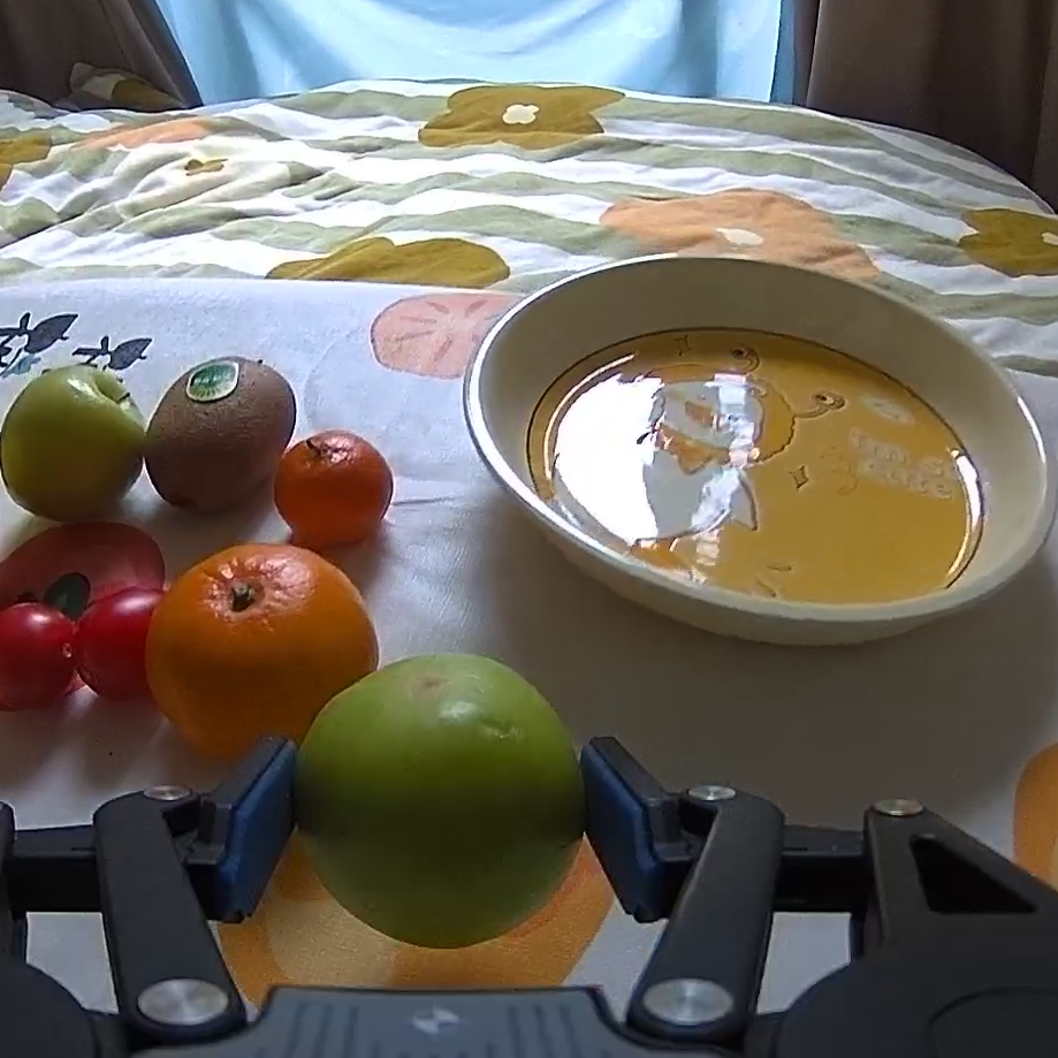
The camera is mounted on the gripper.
Operator: To slide the green fruit at column 442, row 800 away from the green apple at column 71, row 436, which way do I push it, right or left, from the camera's view?
Robot: right
Operator: Because of the green apple, which side of the frame is the risky lane, left or right?
Robot: left
Operator: If I tell someone to run a cable straight from the camera to one object, which needs less cable, the green fruit at column 442, row 800 or the green apple?
Robot: the green fruit
Operator: If the green fruit at column 442, row 800 is ranked as more distant from the camera than the green apple, is that ranking correct or wrong?
Robot: wrong
Operator: Treated as a south-up map, would the green apple lie to the north of the green fruit at column 442, row 800?
Robot: no
